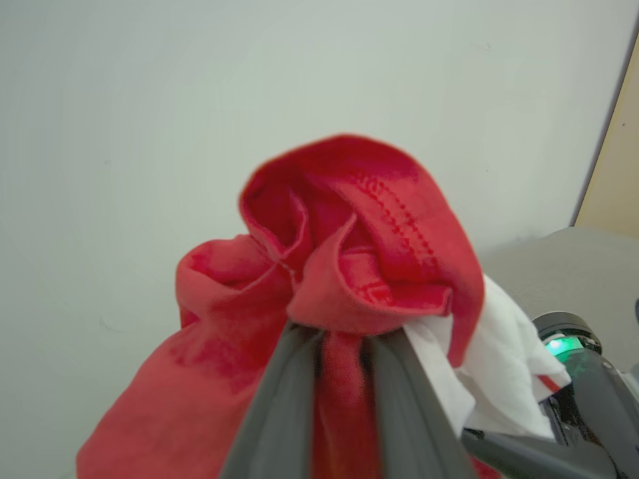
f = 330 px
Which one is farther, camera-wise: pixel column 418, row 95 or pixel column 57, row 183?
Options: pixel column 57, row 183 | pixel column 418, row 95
pixel column 418, row 95
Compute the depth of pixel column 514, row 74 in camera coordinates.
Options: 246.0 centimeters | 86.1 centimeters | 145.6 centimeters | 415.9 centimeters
86.1 centimeters
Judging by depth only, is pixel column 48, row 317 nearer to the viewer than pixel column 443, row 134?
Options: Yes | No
Yes
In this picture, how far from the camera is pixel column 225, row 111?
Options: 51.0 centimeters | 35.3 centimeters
51.0 centimeters
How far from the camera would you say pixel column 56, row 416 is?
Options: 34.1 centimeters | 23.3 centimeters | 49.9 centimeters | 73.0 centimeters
49.9 centimeters
